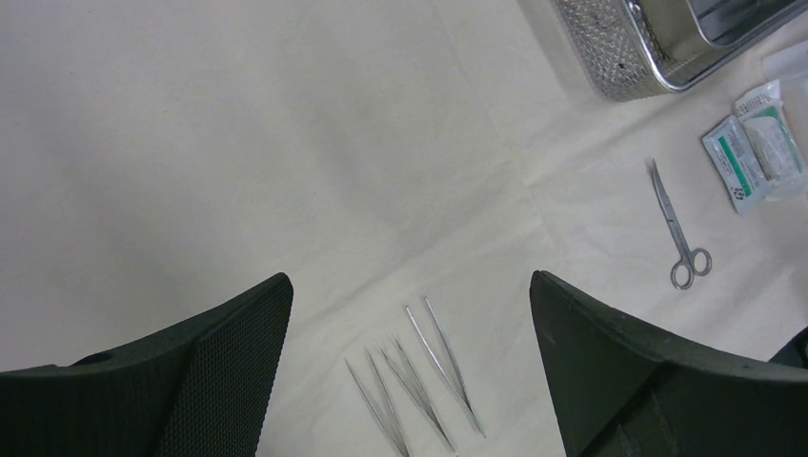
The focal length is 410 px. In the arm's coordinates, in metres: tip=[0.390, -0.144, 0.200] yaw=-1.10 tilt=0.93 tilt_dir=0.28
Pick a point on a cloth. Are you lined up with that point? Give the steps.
Cloth: at (374, 147)
Spot straight below the gripper: (355, 261)
Offset right in the image ≈ 0.014 m
Offset up in the image ≈ 0.088 m
Image right, in the arm's axes = (cos(yaw), sin(yaw)) = (cos(-1.10), sin(-1.10)) = (0.454, -0.891)
Image up, in the arm's axes = (-sin(yaw), cos(yaw)) = (0.891, 0.454)
Move = offset right * image right + offset up * image up = 0.014 * (0.454, -0.891) + 0.088 * (0.891, 0.454) = (0.085, 0.027) m
Target = tip + move = (0.390, -0.144) + (0.085, 0.027) = (0.475, -0.117) m
Length of the move = sqrt(0.085^2 + 0.027^2) = 0.089 m
Lined up (within 0.02 m)? 0.089 >= 0.02, so no
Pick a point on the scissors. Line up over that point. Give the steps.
Scissors: at (688, 254)
Spot straight below the gripper: (355, 261)
Offset right in the image ≈ 0.334 m
Offset up in the image ≈ 0.003 m
Image right, in the arm's axes = (cos(yaw), sin(yaw)) = (cos(-1.10), sin(-1.10)) = (0.454, -0.891)
Image up, in the arm's axes = (-sin(yaw), cos(yaw)) = (0.891, 0.454)
Move = offset right * image right + offset up * image up = 0.334 * (0.454, -0.891) + 0.003 * (0.891, 0.454) = (0.154, -0.296) m
Target = tip + move = (0.390, -0.144) + (0.154, -0.296) = (0.544, -0.440) m
Length of the move = sqrt(0.154^2 + (-0.296)^2) = 0.334 m
Already lined up (within 0.02 m)? 0.334 >= 0.02, so no
